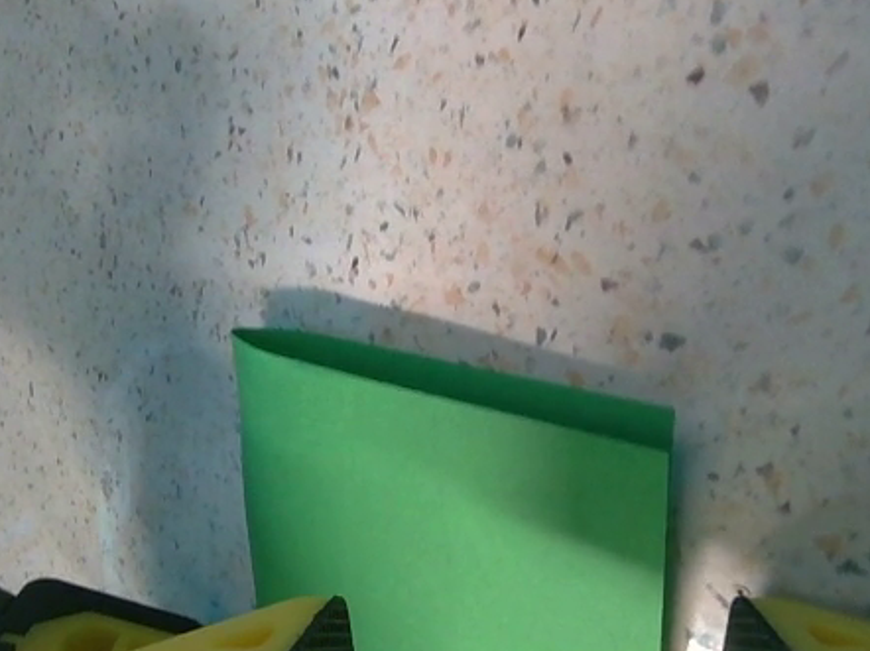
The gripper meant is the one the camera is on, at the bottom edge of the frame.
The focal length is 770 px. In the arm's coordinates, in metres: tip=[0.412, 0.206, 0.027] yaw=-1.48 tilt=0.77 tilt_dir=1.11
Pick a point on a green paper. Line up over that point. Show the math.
Green paper: at (481, 510)
Where the gripper would land: (614, 593)
Gap right in the picture ≈ -0.023 m
Gap up in the picture ≈ 0.007 m
Picture right, in the arm's axes = (cos(yaw), sin(yaw)) = (cos(-1.48), sin(-1.48)) = (0.091, -0.996)
Picture up, in the arm's axes = (-sin(yaw), cos(yaw)) = (0.996, 0.091)
Move = gap right × picture right + gap up × picture up = -0.023 × (0.091, -0.996) + 0.007 × (0.996, 0.091) = (0.005, 0.024) m
New position = tip + move = (0.412, 0.206) + (0.005, 0.024) = (0.417, 0.230) m
Length of the move = √(0.005² + 0.024²) = 0.025 m
Already lined up (within 0.02 m)? 0.025 ≥ 0.02, so no
